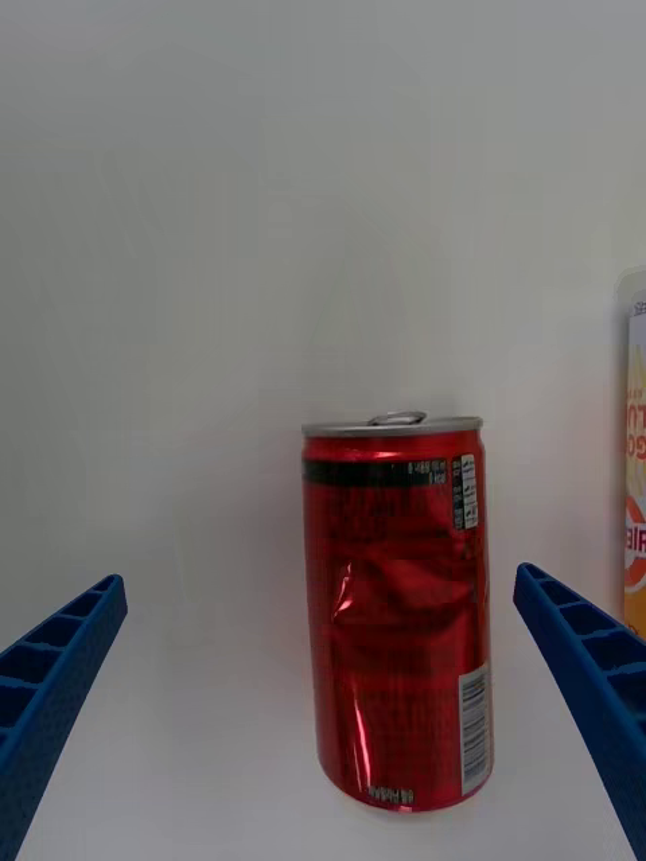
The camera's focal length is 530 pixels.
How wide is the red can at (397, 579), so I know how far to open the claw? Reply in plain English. The real-world width of the red can at (397, 579) is close to 48 mm.
